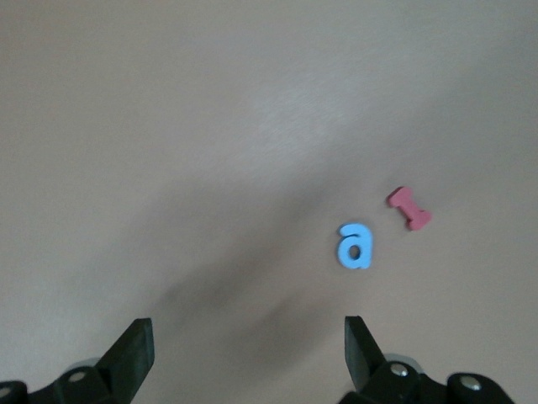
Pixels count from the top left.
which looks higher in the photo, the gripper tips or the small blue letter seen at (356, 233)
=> the small blue letter seen at (356, 233)
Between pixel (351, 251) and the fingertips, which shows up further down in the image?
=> the fingertips
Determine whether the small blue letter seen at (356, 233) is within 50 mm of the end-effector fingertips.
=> no
